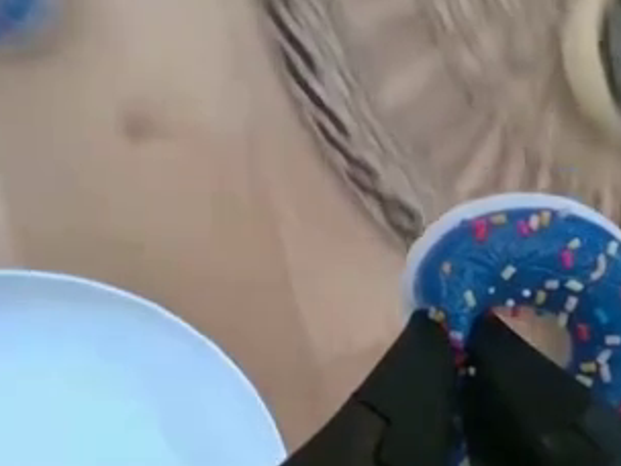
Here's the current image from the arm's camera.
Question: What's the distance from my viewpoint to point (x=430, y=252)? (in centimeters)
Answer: about 10.4 centimeters

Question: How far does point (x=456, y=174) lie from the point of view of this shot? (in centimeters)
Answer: about 26.0 centimeters

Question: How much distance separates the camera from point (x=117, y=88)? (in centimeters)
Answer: about 25.2 centimeters

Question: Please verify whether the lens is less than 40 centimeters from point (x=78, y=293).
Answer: yes

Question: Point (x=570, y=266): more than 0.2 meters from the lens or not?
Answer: no

